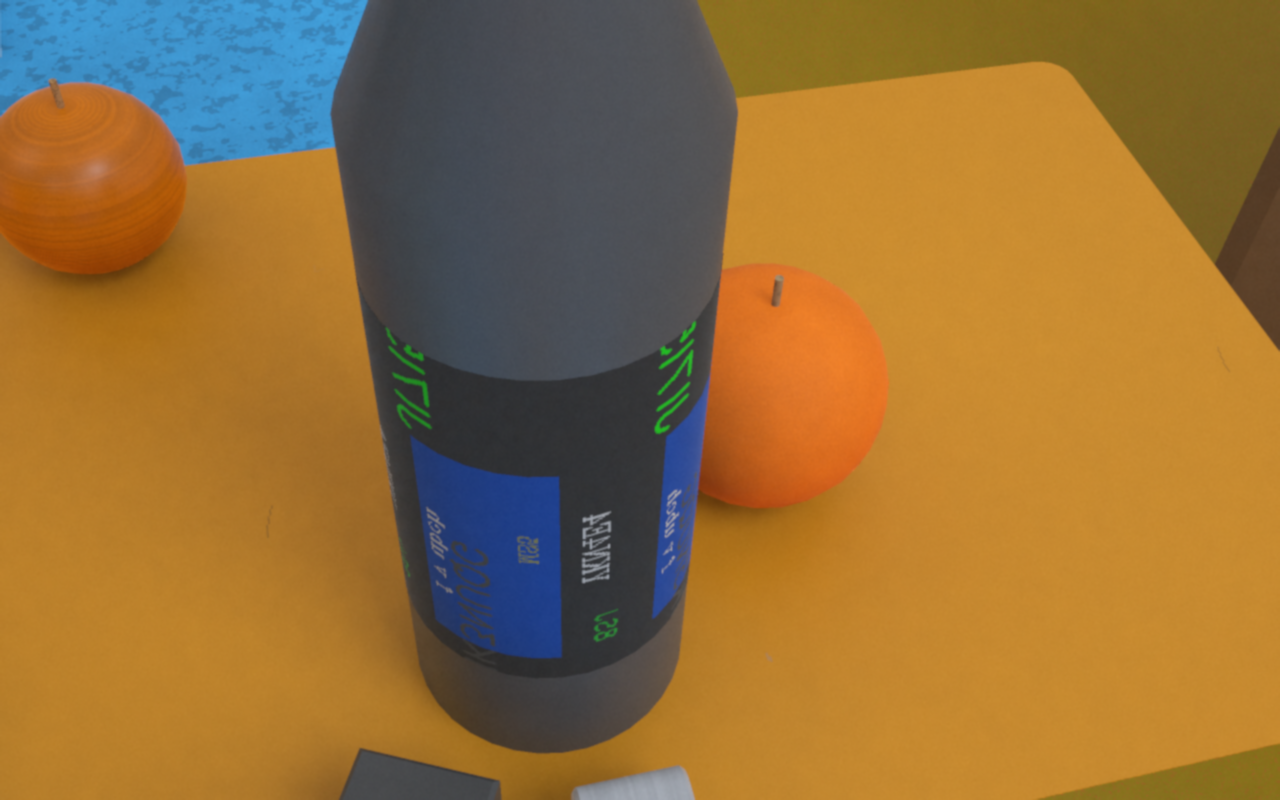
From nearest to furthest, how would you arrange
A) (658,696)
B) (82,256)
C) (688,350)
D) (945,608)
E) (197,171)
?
1. (688,350)
2. (658,696)
3. (945,608)
4. (82,256)
5. (197,171)

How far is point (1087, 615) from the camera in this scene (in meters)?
0.410

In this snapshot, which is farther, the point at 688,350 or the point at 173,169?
the point at 173,169

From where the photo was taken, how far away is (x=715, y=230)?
0.863 ft

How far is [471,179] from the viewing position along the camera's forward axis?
0.231m

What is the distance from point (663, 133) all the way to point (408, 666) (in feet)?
0.681

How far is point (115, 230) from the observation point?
0.458 meters

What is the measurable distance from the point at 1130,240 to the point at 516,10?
0.365m

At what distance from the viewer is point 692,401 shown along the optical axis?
0.967 feet

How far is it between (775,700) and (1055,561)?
10.2cm

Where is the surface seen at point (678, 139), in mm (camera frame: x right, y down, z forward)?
(7, -45, 239)

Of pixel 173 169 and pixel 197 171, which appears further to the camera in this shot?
pixel 197 171

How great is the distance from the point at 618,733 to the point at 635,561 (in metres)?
0.080

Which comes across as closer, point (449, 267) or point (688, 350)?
point (449, 267)

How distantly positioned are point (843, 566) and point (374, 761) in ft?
0.512

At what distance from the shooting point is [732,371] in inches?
15.15

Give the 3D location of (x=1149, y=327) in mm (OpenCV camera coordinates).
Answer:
(181, -26, 491)

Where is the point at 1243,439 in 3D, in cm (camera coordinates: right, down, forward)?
(19.9, 1.3, 45.8)

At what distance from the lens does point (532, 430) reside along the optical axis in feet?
0.894

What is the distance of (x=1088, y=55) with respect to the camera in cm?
223.2

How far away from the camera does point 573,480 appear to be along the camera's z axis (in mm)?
286

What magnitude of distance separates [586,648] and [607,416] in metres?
0.085

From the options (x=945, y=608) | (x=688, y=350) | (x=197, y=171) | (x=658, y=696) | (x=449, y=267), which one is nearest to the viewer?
(x=449, y=267)
